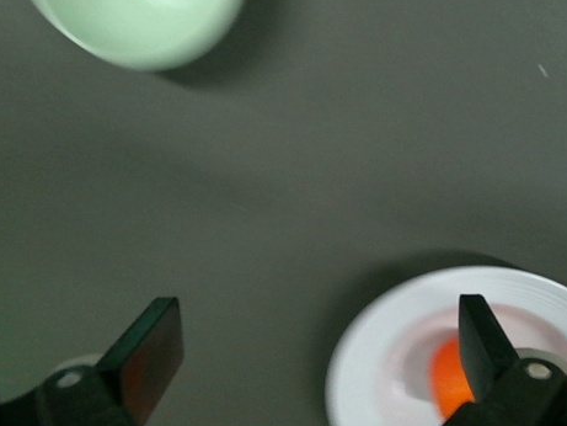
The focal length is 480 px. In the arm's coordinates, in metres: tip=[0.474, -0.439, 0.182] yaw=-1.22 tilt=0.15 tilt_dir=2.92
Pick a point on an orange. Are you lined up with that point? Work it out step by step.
Orange: pixel (447, 377)
Spot straight below the gripper: (358, 177)
Offset right in the image ≈ 0.062 m
Offset up in the image ≈ -0.126 m
Image right, in the arm's axes = (cos(yaw), sin(yaw)) = (cos(-1.22), sin(-1.22)) = (0.344, -0.939)
Image up, in the arm's axes = (-sin(yaw), cos(yaw)) = (0.939, 0.344)
Move = offset right · image right + offset up · image up = 0.062 · (0.344, -0.939) + (-0.126) · (0.939, 0.344) = (-0.097, -0.102) m
New position = tip + move = (0.474, -0.439) + (-0.097, -0.102) = (0.377, -0.541) m
Distance to move = √((-0.097)² + (-0.102)²) = 0.141 m
Lined up (within 0.02 m)? 0.141 ≥ 0.02, so no
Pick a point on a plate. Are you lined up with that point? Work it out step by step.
Plate: pixel (378, 374)
Spot straight below the gripper: (358, 177)
Offset right in the image ≈ 0.014 m
Offset up in the image ≈ -0.148 m
Image right, in the arm's axes = (cos(yaw), sin(yaw)) = (cos(-1.22), sin(-1.22)) = (0.344, -0.939)
Image up, in the arm's axes = (-sin(yaw), cos(yaw)) = (0.939, 0.344)
Move = offset right · image right + offset up · image up = 0.014 · (0.344, -0.939) + (-0.148) · (0.939, 0.344) = (-0.134, -0.064) m
New position = tip + move = (0.474, -0.439) + (-0.134, -0.064) = (0.340, -0.503) m
Distance to move = √((-0.134)² + (-0.064)²) = 0.148 m
Lined up (within 0.02 m)? 0.148 ≥ 0.02, so no
